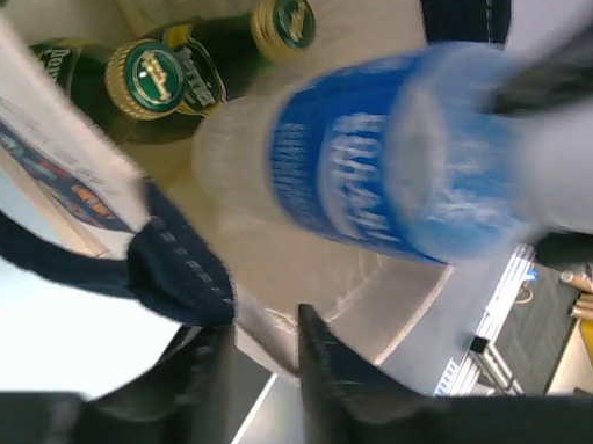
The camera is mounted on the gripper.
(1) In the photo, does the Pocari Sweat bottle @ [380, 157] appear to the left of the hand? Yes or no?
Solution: No
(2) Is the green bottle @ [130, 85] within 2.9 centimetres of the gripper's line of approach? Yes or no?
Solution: No
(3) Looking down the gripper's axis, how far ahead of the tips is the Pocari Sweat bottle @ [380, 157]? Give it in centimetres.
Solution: 1.0 centimetres
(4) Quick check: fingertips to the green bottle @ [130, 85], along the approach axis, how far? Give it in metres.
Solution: 0.071 metres
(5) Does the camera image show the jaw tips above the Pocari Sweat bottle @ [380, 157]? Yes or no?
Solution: No
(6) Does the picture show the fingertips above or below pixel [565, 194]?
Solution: Below
